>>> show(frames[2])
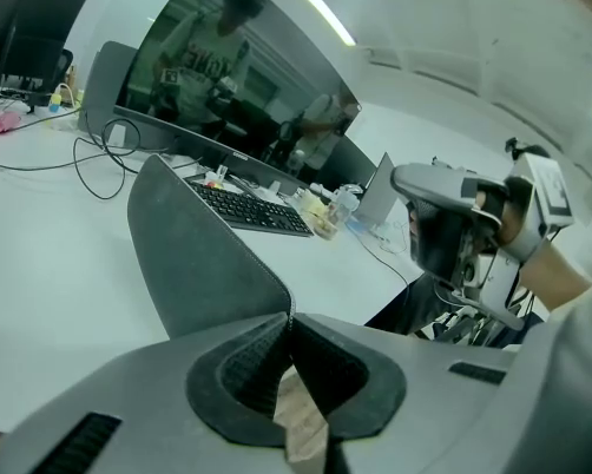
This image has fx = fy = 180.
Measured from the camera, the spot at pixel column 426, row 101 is 212.3 cm away.
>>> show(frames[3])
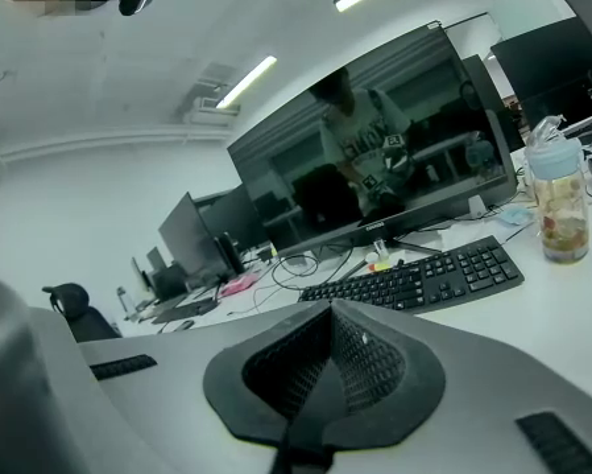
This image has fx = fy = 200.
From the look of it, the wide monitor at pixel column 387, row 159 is 35.6 cm from the camera.
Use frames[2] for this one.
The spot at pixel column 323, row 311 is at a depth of 28.5 cm.
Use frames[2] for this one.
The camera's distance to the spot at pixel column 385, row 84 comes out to 253.4 cm.
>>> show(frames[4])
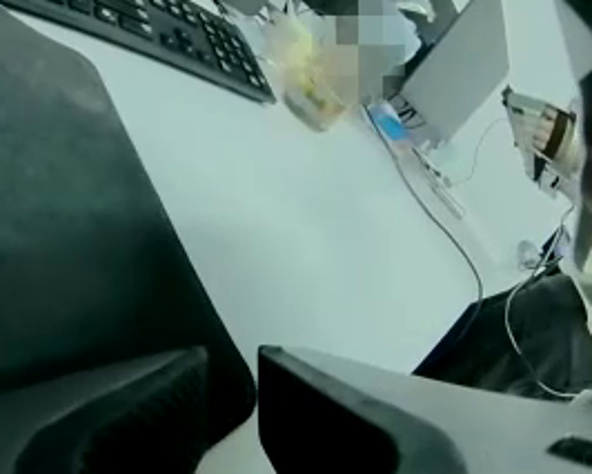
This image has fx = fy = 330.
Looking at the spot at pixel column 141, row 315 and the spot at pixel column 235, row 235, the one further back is the spot at pixel column 235, row 235.
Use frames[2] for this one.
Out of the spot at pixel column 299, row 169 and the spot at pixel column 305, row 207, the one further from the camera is the spot at pixel column 305, row 207.
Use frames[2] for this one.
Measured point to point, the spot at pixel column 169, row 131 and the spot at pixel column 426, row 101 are 365.7 cm apart.
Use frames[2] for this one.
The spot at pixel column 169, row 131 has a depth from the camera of 28.5 cm.
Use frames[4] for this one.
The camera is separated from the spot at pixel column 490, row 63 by 92.8 cm.
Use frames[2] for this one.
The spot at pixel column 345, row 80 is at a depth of 284.9 cm.
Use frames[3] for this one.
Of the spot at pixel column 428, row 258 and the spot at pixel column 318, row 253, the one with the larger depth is the spot at pixel column 318, row 253.
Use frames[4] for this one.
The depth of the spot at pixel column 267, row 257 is 19.0 cm.
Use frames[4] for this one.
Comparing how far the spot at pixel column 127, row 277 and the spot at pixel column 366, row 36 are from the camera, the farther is the spot at pixel column 366, row 36.
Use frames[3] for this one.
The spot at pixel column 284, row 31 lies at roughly 221.6 cm from the camera.
